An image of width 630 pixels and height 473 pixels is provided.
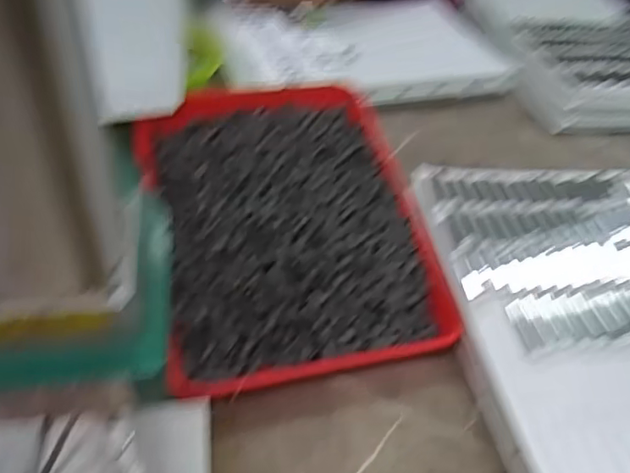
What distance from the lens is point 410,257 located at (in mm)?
597

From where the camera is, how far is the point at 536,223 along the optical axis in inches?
25.26

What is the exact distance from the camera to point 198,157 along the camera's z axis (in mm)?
637

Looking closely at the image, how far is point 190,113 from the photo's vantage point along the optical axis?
0.72 metres

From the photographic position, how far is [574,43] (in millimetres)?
1053

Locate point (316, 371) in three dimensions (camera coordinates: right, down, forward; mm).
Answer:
(1, 128, 520)

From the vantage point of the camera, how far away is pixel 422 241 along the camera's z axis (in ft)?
2.00

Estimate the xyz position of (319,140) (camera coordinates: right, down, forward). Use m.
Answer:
(0.006, -0.118, 0.670)

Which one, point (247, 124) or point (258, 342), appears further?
point (247, 124)

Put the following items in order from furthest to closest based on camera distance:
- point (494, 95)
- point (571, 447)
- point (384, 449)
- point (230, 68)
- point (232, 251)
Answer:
point (494, 95) > point (230, 68) > point (232, 251) > point (384, 449) > point (571, 447)

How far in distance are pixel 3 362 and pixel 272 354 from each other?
1.076ft

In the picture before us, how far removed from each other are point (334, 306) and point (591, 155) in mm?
619

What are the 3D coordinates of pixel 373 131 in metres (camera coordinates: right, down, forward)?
(0.075, -0.135, 0.703)

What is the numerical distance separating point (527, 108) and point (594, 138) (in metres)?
0.12

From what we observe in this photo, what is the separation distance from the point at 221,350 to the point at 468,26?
90.9 cm

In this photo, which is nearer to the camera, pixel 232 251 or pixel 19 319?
pixel 19 319

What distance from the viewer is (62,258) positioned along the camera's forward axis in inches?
8.42

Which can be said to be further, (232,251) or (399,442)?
(232,251)

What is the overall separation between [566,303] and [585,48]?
0.70m

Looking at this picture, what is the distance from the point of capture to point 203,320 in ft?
1.71

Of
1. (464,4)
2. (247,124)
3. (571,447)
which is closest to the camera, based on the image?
(571,447)

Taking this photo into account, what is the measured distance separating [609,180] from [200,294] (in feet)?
1.82

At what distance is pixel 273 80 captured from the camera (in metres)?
0.89
